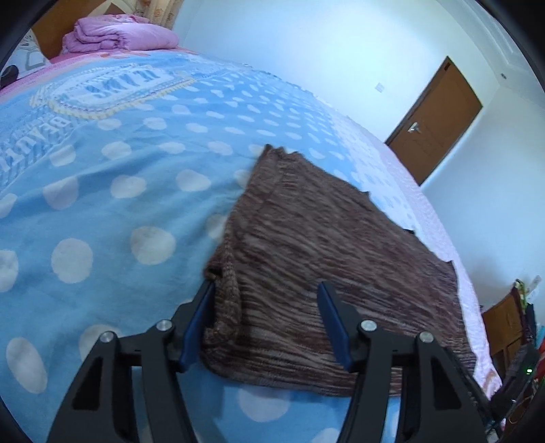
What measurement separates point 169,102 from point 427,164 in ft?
9.48

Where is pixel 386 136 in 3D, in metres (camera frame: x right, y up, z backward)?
(1.357, 1.091, -1.894)

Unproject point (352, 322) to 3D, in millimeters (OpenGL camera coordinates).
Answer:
(36, -37, -76)

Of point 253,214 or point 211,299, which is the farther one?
point 253,214

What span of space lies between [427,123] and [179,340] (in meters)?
2.75

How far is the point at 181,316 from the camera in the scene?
77 millimetres

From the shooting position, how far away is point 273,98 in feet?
1.61

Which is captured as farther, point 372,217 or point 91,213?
point 372,217

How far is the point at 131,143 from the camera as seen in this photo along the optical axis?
159 millimetres

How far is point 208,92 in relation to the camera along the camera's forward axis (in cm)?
33.1

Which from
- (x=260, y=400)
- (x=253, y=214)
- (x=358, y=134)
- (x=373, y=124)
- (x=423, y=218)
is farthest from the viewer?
(x=373, y=124)

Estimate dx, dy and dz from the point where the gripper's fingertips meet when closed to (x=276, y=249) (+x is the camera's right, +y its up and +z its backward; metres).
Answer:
(0.007, 0.023, -0.007)

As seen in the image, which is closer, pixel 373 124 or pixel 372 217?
pixel 372 217

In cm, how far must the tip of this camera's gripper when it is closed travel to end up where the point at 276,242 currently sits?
3.1

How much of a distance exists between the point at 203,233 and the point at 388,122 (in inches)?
97.12

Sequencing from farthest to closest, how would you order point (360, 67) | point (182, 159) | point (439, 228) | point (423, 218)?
point (360, 67) → point (439, 228) → point (423, 218) → point (182, 159)

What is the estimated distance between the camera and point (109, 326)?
7.5 centimetres

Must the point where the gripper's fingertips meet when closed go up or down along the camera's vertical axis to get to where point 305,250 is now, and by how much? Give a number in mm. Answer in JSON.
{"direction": "up", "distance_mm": 22}

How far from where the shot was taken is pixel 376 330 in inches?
2.67

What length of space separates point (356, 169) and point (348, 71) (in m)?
1.96

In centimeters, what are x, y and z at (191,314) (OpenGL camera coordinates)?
(-3.1, -3.5, -7.9)

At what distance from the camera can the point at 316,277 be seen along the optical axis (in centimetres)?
13.9

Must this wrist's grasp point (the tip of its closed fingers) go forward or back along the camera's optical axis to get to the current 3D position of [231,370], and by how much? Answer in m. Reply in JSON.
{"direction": "back", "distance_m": 0.043}

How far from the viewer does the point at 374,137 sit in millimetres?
987

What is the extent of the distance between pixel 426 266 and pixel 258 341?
0.28 m

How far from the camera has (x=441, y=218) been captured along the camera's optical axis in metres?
1.84

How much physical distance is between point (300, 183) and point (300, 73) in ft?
6.75
